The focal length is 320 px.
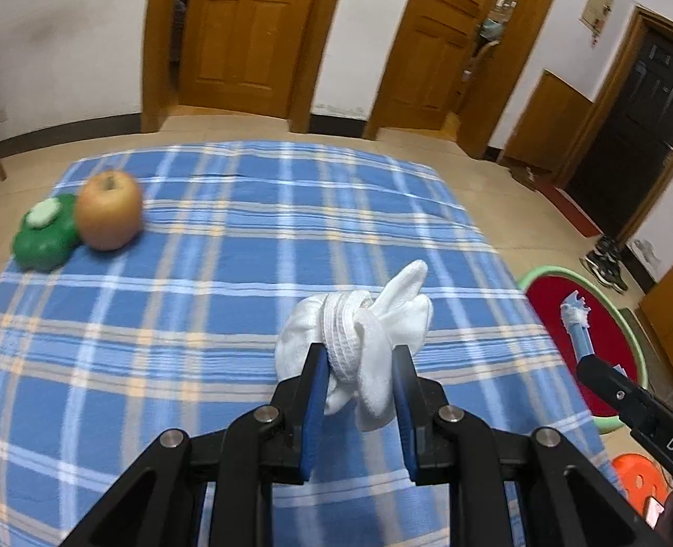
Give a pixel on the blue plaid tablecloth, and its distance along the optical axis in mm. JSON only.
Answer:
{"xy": [211, 318], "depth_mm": 217}

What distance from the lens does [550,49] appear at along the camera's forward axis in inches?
56.72

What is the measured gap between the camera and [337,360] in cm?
11.6

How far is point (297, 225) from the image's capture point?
304 mm

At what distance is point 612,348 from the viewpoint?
0.34 metres

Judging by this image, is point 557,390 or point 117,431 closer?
point 117,431

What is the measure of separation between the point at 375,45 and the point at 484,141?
3.708ft

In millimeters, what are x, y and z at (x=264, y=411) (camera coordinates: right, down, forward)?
(-19, 36, 77)

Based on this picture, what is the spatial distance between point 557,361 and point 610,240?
2.33 m

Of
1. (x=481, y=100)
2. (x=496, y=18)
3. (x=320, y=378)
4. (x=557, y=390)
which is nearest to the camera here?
(x=320, y=378)

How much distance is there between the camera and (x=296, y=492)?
0.15 m

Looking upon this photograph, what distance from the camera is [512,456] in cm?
5.9

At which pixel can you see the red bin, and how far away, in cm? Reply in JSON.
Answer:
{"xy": [555, 300], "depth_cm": 40.4}

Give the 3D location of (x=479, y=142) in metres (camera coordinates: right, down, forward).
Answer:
(1.046, -0.979, 2.067)

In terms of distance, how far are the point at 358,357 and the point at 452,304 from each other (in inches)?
7.40

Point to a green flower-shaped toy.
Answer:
(47, 234)

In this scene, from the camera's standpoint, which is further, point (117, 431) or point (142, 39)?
point (142, 39)

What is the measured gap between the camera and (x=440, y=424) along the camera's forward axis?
70mm

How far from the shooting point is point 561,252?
1.51 metres

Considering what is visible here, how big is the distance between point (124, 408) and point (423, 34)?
2289 millimetres

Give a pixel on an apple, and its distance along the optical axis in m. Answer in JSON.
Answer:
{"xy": [108, 211], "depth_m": 0.204}
